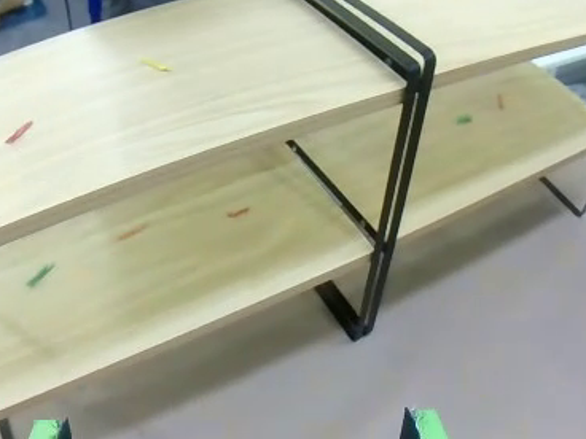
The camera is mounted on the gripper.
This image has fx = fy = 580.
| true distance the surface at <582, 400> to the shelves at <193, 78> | 55.0 cm. |
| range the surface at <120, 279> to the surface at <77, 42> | 20.8 cm. |
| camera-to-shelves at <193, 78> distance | 38.8 cm. |
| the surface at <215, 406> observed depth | 58.1 cm. |
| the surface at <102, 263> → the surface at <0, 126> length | 18.5 cm. |
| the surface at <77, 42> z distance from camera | 42.5 cm. |
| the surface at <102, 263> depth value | 50.4 cm. |
